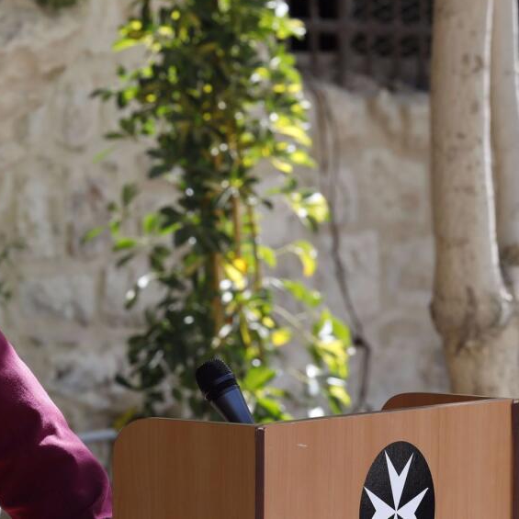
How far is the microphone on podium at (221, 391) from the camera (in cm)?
1004.7
